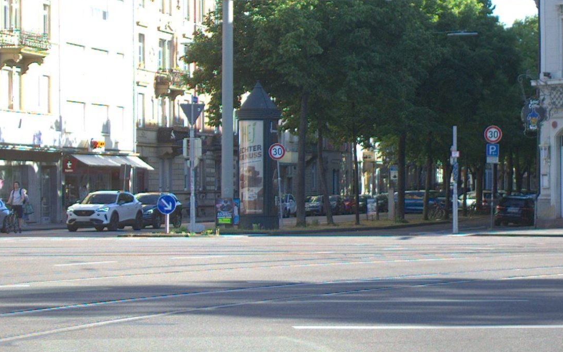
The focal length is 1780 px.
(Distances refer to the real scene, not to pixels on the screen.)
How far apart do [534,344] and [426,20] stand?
54438 mm

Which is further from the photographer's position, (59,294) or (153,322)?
(59,294)

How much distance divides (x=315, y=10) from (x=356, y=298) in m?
46.4

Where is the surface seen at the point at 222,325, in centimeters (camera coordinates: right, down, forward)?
(-57, 143, 1706)

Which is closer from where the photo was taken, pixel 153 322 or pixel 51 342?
pixel 51 342

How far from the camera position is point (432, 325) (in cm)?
1740

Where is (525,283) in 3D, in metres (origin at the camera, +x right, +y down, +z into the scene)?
(3.22, 1.41, 23.54)

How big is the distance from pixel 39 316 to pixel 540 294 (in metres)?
6.67

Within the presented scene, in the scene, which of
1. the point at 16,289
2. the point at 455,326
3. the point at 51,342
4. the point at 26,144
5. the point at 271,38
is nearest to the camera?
the point at 51,342

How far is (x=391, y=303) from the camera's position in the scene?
2004cm

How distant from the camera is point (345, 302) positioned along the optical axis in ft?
65.3

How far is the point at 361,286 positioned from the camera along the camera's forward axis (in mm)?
22838

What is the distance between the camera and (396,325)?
17.3 m

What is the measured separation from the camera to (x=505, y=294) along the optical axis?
2163cm

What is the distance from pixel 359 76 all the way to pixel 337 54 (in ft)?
7.26

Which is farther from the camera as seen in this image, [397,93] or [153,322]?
[397,93]

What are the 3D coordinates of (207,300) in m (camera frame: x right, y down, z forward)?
(-0.85, 1.41, 20.19)

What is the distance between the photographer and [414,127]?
79.2 m

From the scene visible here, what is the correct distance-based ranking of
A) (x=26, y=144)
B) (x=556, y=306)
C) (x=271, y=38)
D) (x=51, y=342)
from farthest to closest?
(x=26, y=144)
(x=271, y=38)
(x=556, y=306)
(x=51, y=342)

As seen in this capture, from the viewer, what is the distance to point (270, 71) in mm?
71332

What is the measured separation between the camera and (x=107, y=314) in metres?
18.1

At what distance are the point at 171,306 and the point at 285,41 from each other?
48.1 metres

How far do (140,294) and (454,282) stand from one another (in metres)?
4.71
